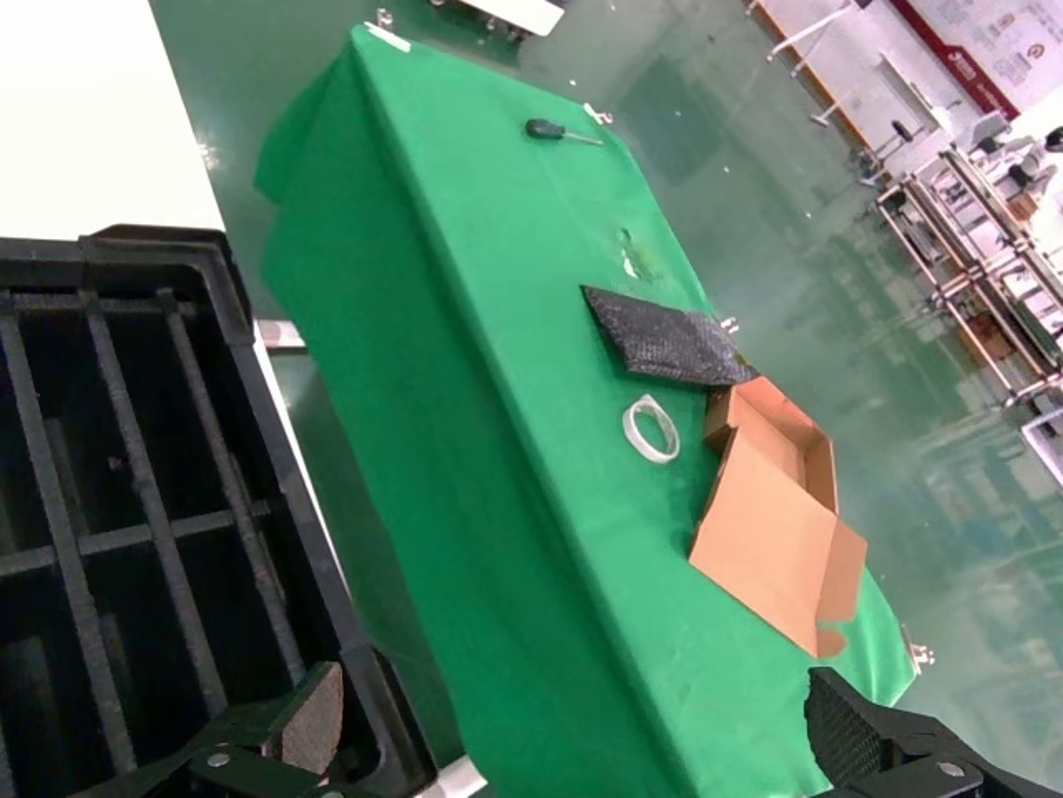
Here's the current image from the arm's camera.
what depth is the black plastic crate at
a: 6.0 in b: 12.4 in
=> b
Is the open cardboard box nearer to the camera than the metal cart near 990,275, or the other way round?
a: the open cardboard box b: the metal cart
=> a
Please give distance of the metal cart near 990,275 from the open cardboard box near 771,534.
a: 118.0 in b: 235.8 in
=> b
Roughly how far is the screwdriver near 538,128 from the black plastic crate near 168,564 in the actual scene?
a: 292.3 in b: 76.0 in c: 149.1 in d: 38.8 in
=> d
